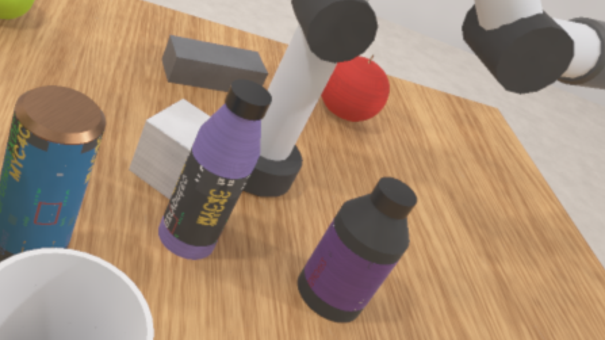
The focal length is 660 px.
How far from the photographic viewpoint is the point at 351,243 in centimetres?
48.5

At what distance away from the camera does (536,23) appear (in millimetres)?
477

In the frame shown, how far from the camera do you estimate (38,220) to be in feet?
1.247

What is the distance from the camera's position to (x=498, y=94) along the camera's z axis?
9.292 ft

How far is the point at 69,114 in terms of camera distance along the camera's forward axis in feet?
1.188

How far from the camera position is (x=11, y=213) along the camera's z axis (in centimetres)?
37.8

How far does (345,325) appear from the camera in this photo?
52.7 cm

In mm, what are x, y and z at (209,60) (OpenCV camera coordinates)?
(-99, -116, 689)

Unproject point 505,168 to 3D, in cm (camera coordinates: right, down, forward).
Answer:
(24.2, -0.3, 85.0)

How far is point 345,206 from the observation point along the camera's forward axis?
0.499 metres

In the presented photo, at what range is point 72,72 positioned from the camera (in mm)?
626
